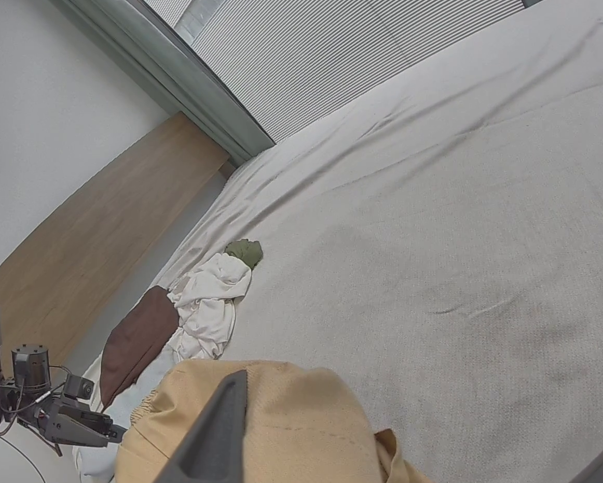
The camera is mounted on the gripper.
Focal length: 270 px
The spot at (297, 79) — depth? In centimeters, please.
Around 114.9 cm
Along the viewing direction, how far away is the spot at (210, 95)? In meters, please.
Around 1.160 m
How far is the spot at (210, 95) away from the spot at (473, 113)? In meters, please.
Around 1.158 m
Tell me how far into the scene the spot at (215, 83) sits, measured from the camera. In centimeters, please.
Around 117.2 cm
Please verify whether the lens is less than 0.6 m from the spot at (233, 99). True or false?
False
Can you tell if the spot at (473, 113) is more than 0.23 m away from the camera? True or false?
True
